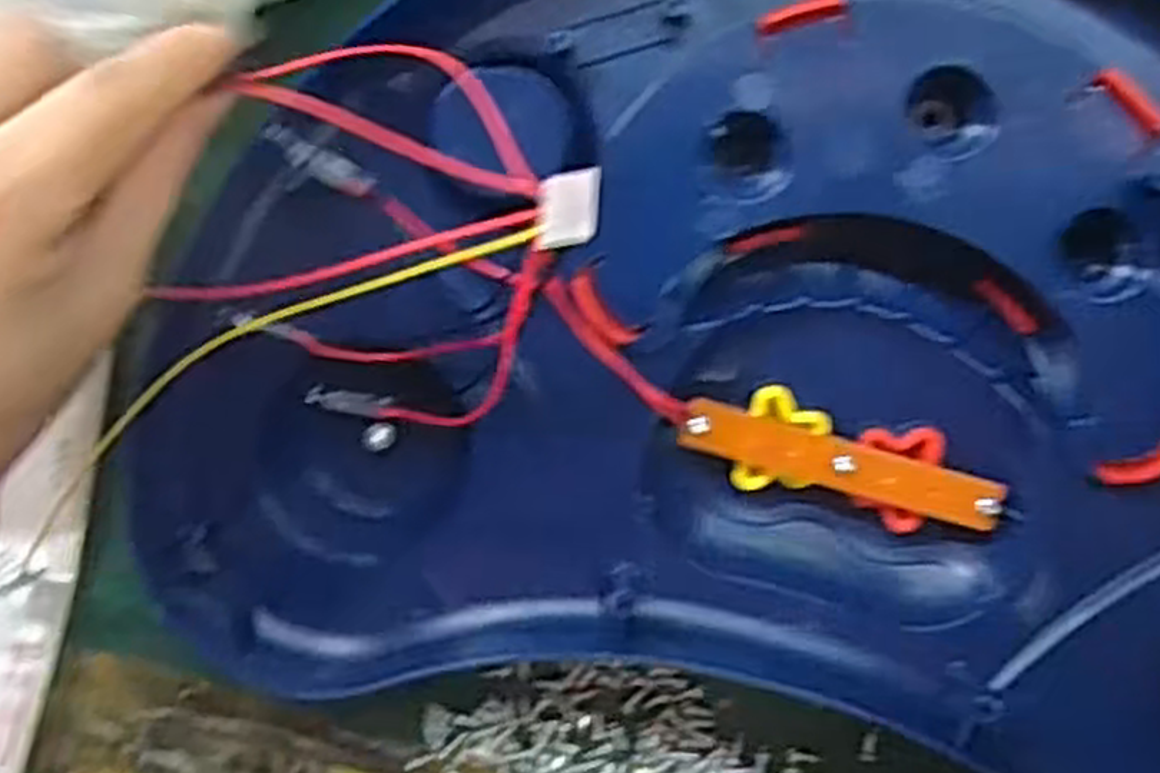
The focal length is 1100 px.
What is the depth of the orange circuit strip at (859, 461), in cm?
27.8
